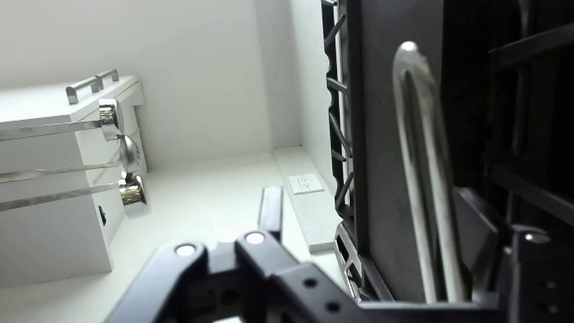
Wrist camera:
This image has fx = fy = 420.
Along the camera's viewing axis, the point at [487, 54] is 26.6 cm out.
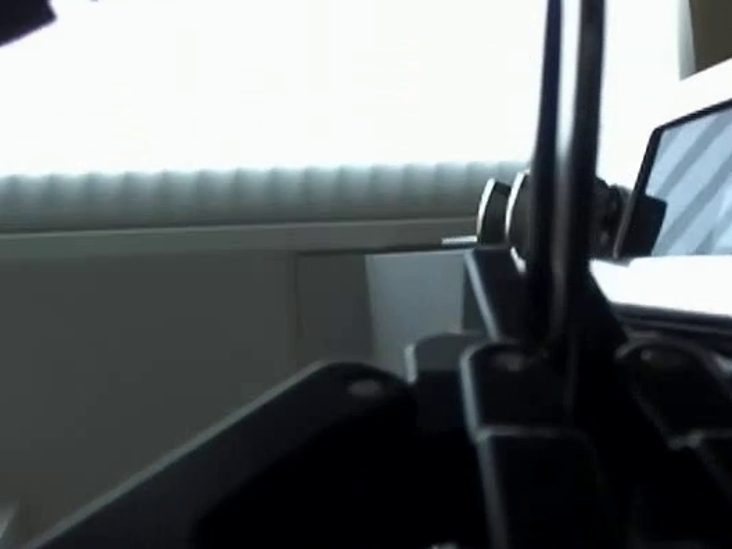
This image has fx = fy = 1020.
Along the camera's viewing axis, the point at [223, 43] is 158.2 cm out.
